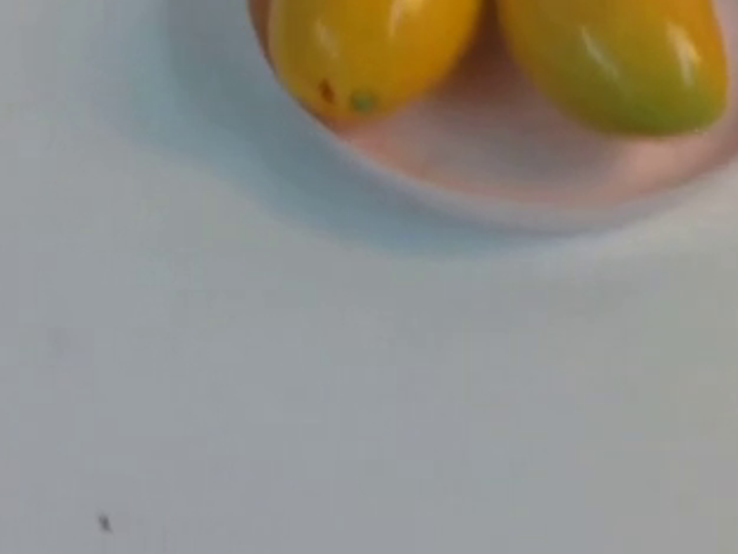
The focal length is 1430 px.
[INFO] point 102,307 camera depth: 15.9 in.
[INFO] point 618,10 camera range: 15.2 in.
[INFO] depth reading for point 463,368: 15.3 in.
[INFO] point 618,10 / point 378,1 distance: 2.6 in.
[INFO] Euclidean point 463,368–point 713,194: 3.7 in.
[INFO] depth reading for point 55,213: 16.6 in.
